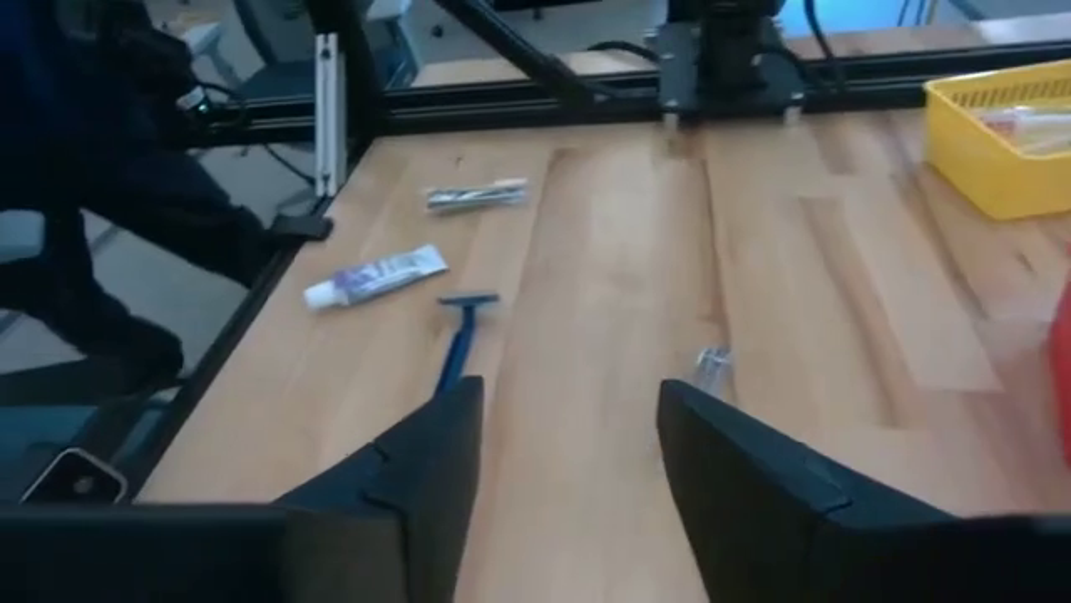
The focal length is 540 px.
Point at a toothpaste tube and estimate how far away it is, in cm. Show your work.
Pixel: (377, 277)
Opposite edges: (305, 299), (443, 259)
Apparent size = sqrt((443 - 305)^2 + (299 - 259)^2) = 144 px
True size ≈ 10.2 cm
Depth = focal length * true size / apparent size = 540 * 10.2 / 144 = 38.2 cm
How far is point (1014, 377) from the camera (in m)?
0.282
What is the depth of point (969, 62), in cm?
49.0
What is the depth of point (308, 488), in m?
0.063
